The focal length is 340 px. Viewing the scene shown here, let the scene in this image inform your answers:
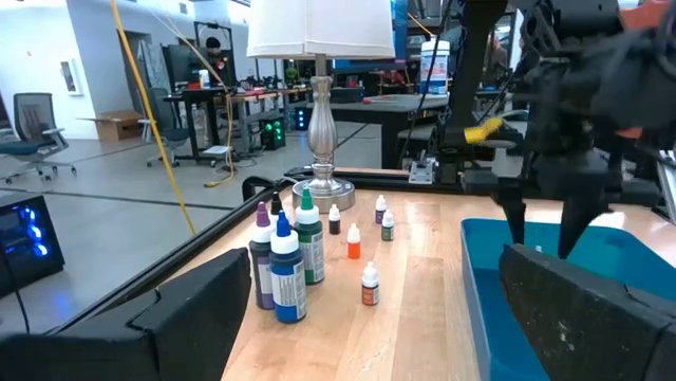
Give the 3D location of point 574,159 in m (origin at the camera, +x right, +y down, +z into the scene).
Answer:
(0.200, -0.030, 0.290)

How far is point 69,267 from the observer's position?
6.483 ft

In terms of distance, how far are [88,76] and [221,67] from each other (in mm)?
2553

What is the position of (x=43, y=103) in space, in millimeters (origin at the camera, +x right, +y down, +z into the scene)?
(-3234, -987, 3684)

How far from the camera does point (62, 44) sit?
466.6 centimetres

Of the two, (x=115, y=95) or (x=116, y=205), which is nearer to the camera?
(x=116, y=205)

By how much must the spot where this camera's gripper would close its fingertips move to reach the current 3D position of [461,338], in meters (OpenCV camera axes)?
(0.107, 0.121, 0.220)

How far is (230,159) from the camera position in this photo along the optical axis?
3.586 metres

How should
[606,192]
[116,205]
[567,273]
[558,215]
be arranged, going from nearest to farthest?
[567,273] < [606,192] < [558,215] < [116,205]

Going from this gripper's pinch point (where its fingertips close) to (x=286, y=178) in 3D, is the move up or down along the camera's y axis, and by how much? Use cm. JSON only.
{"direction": "up", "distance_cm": 5.4}

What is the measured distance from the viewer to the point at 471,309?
0.331m

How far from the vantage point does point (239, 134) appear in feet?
12.850

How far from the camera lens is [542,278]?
0.085 meters

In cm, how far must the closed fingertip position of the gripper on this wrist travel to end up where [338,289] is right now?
31.5

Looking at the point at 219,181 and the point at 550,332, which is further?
the point at 219,181

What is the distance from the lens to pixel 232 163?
3.774 metres

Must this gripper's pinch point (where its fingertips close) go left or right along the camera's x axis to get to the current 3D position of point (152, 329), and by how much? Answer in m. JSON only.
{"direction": "left", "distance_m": 0.043}

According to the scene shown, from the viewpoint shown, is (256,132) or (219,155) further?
(256,132)

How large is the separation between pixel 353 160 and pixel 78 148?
13.943ft

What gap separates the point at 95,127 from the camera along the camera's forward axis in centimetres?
504.1

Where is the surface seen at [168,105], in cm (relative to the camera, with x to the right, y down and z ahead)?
(-185.5, -95.2, 365.9)

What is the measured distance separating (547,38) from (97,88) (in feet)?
20.011

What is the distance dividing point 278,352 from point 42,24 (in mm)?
6312

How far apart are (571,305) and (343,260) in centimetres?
40.3

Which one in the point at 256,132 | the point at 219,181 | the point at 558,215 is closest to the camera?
the point at 558,215

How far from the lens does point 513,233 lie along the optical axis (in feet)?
1.243

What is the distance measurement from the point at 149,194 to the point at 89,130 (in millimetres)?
2924
